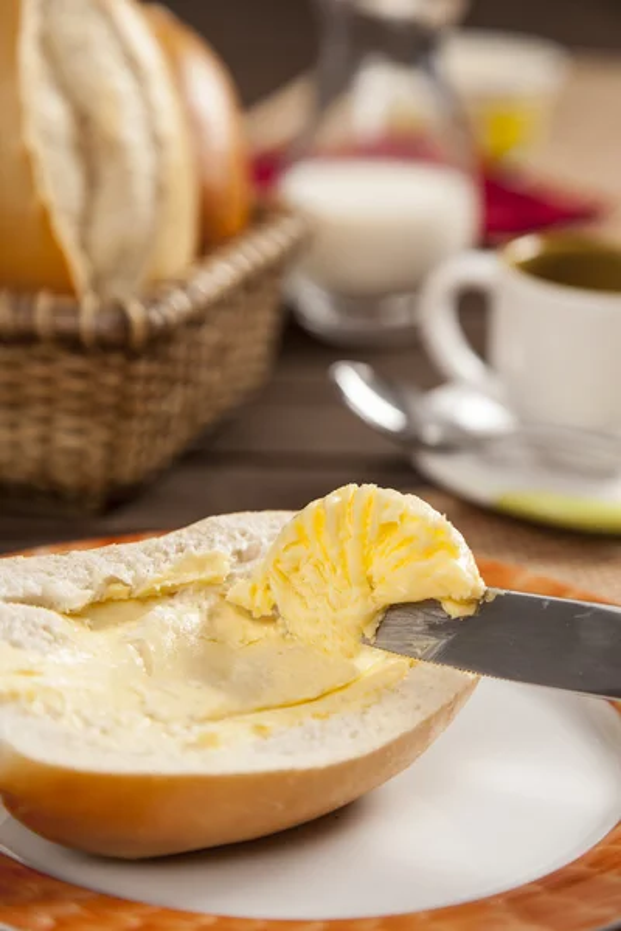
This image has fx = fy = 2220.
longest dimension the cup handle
4.7 cm
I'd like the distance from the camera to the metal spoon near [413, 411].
79.2 cm
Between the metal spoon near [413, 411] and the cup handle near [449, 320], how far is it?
7.2 cm
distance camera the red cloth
106.3 cm
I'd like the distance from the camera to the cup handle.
85.1 cm
